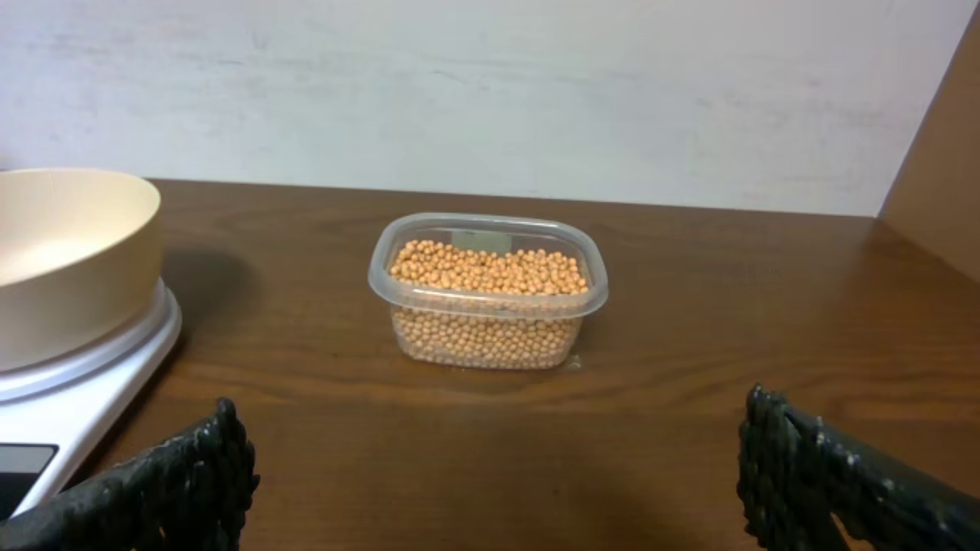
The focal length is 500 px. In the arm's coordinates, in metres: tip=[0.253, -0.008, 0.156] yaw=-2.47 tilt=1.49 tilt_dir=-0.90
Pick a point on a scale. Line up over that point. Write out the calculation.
Scale: pixel (66, 395)
Going straight down, the gripper lands: below the picture
Error right in the picture ≈ -0.230 m
Error up in the picture ≈ 0.141 m
Picture right, in the arm's axes = (cos(yaw), sin(yaw)) = (cos(-2.47), sin(-2.47)) = (-0.783, -0.622)
Picture up, in the arm's axes = (-sin(yaw), cos(yaw)) = (0.622, -0.783)
Move = error right · picture right + error up · picture up = -0.230 · (-0.783, -0.622) + 0.141 · (0.622, -0.783) = (0.268, 0.033) m
Target = tip + move = (0.253, -0.008) + (0.268, 0.033) = (0.521, 0.025) m
Distance to move = √(0.268² + 0.033²) = 0.270 m
Lined up before moving (within 0.02 m)? 0.270 ≥ 0.02, so no
